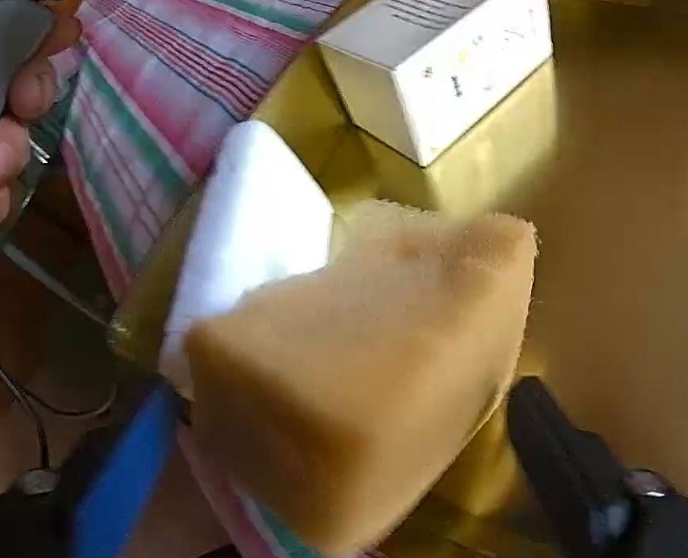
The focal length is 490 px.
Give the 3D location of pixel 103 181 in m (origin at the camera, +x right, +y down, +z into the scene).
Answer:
(-0.168, -0.066, 0.311)

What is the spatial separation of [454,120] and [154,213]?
172mm

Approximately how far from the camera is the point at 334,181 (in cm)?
22.2

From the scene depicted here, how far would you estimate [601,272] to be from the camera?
0.157 meters

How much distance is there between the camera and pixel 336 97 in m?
0.219

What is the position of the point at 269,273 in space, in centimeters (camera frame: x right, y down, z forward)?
(-2.3, -0.2, 15.3)

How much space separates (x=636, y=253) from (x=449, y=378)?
0.105m

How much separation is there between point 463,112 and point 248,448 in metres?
0.159

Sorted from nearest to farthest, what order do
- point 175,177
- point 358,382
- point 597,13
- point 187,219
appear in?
point 358,382 → point 187,219 → point 597,13 → point 175,177

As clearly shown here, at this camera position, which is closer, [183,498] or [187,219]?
[187,219]

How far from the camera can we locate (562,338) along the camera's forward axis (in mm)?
153

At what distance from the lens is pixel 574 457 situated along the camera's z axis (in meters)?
0.079

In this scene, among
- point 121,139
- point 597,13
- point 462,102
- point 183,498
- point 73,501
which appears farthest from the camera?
point 183,498

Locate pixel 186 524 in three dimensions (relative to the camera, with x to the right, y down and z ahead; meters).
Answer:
(-0.263, 0.419, 0.730)

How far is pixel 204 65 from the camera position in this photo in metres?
0.331

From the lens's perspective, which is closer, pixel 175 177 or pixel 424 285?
pixel 424 285

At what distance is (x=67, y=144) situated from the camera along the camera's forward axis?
37.6 cm

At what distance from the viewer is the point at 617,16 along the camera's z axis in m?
0.207

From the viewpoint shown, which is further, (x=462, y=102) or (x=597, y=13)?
(x=597, y=13)

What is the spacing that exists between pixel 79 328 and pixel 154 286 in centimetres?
101.1

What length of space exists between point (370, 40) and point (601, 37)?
0.421 ft

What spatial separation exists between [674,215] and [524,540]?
126 mm

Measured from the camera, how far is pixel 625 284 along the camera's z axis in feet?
0.498
